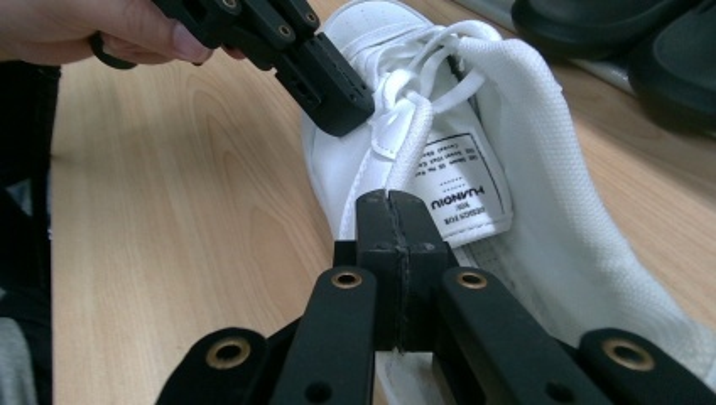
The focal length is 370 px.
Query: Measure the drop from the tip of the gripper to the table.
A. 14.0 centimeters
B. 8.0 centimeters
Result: B.
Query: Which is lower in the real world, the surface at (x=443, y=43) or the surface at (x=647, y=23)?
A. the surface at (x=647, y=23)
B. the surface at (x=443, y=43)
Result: A.
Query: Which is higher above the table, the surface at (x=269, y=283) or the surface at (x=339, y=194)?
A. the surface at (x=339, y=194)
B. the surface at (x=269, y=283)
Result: A.
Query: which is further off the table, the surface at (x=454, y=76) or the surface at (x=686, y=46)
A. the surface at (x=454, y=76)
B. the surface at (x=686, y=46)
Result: A.
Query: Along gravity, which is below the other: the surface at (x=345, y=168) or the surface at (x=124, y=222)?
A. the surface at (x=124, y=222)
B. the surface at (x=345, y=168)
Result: A.
